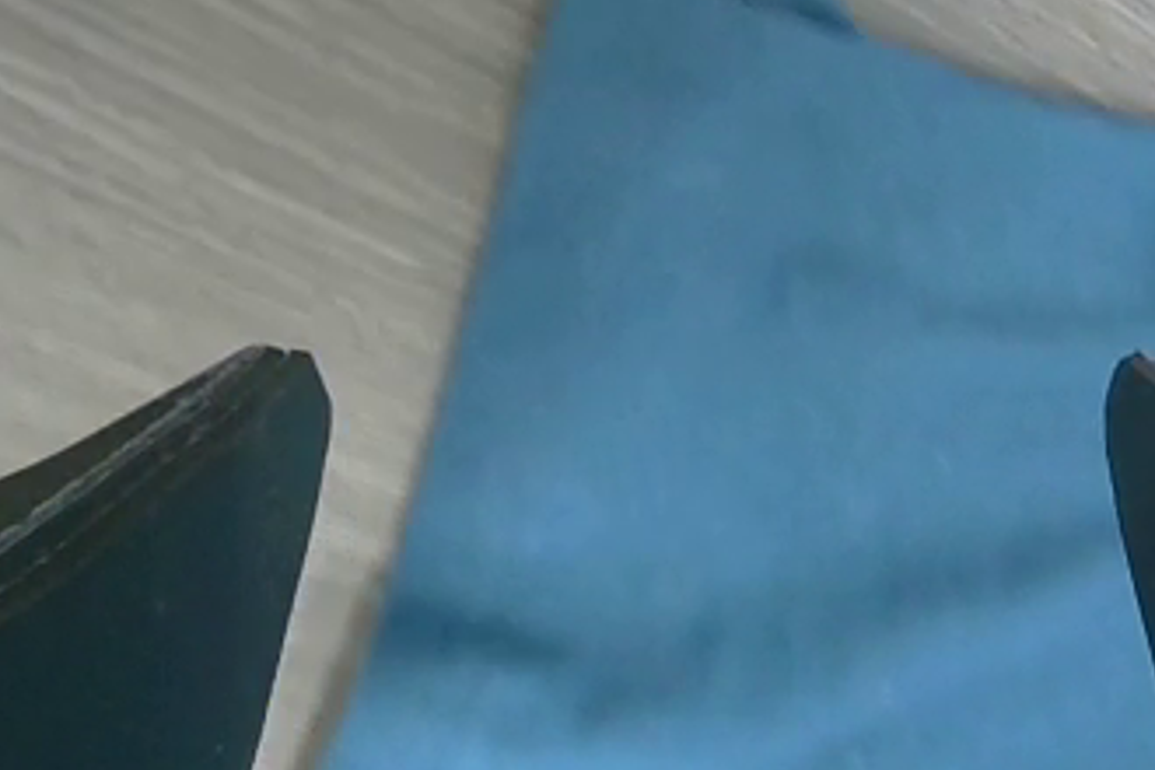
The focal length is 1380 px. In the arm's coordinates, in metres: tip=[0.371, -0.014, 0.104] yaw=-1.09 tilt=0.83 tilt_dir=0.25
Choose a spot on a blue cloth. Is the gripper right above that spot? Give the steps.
Blue cloth: at (754, 740)
Spot straight below the gripper: (592, 293)
Offset right in the image: about 0.028 m
Offset up in the image: about -0.079 m
Image right, in the arm's axes = (cos(yaw), sin(yaw)) = (cos(-1.09), sin(-1.09)) = (0.462, -0.887)
Image up, in the arm's axes = (-sin(yaw), cos(yaw)) = (0.887, 0.462)
Move = offset right * image right + offset up * image up = 0.028 * (0.462, -0.887) + (-0.079) * (0.887, 0.462) = (-0.057, -0.061) m
Target = tip + move = (0.371, -0.014) + (-0.057, -0.061) = (0.314, -0.075) m
Distance to move = sqrt((-0.057)^2 + (-0.061)^2) = 0.083 m
Lined up (within 0.02 m)? 0.083 >= 0.02, so no
